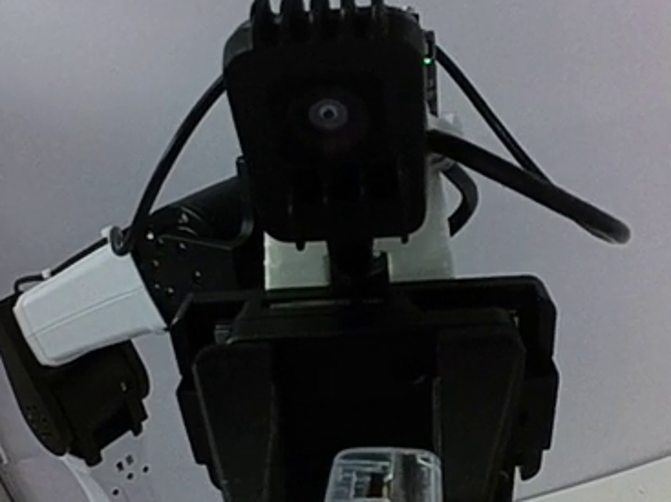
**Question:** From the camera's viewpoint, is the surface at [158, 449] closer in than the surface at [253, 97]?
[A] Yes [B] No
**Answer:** [B] No

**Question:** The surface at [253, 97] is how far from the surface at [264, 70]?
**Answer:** 0.7 centimeters

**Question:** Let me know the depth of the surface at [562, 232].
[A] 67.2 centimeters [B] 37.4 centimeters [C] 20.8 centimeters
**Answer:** [A] 67.2 centimeters

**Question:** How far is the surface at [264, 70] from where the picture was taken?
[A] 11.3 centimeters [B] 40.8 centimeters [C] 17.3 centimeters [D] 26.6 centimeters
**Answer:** [A] 11.3 centimeters

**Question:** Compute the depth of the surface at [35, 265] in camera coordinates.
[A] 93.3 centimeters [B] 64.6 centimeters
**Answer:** [B] 64.6 centimeters

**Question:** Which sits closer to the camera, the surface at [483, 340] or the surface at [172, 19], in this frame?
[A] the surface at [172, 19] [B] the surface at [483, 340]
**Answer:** [B] the surface at [483, 340]

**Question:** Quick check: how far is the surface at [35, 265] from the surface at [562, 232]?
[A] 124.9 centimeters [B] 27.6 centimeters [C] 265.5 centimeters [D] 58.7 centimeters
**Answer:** [D] 58.7 centimeters

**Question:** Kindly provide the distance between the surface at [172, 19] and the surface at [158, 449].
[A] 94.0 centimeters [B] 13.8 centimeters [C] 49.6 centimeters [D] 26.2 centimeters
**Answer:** [C] 49.6 centimeters

